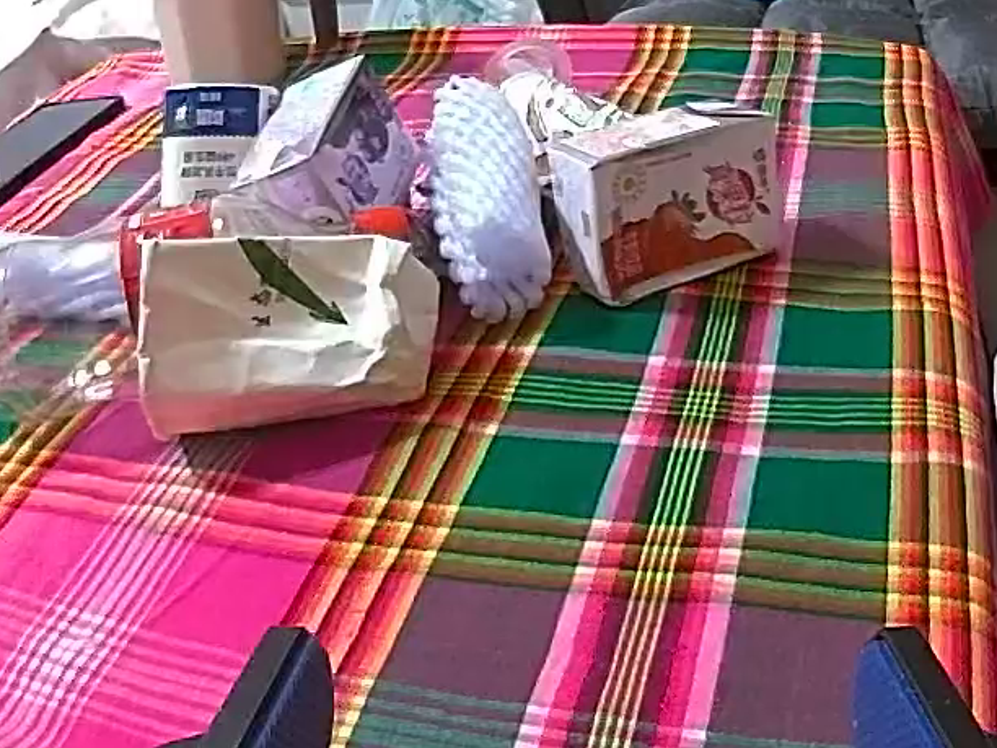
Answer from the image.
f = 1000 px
Query: Does the red-and-white strawberry carton at x=665, y=196 measure narrower than 4 cm?
Result: no
Query: which way would the red-and-white strawberry carton at x=665, y=196 have to go, left or right, to be in the middle of the frame horizontally?
Result: left
